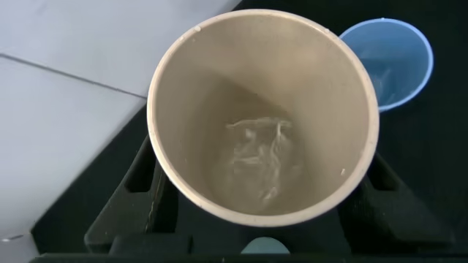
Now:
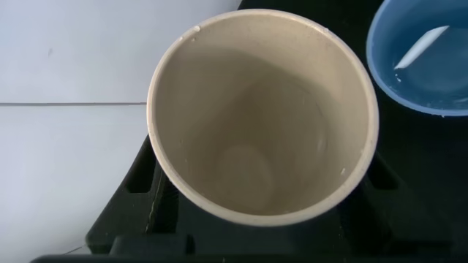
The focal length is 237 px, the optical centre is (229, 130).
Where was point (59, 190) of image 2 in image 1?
out of view
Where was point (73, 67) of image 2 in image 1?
[56, 30]
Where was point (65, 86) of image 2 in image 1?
[39, 47]
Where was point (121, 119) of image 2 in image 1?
[84, 97]
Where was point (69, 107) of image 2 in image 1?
[34, 69]
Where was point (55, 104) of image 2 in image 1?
[19, 62]
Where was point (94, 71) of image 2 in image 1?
[76, 41]
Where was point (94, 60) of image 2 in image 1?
[81, 30]
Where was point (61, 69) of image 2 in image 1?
[43, 28]
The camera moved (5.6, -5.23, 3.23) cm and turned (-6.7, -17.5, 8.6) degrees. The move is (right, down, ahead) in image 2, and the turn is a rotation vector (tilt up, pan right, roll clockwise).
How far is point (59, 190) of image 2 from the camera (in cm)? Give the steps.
In image 1: out of view, so can't triangulate
Estimated depth: about 41.0 cm
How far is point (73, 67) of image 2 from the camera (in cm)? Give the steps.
In image 1: (56, 30)
Lens distortion: small
Without the rotation = (56, 30) rotated by (6.7, 17.5, -8.6) degrees = (131, 34)
Parallax in x = 131 - 73 = 58 px
Pixels from centre = 131 - 229 = -98 px
Depth = (focal length * move right - pixels from centre * move ahead) / parallax = (237 * 5.6 - (-98) * 3.23) / 58 = (1327.2 - (-316.54)) / 58 = 1643.74 / 58 = 28.3 cm
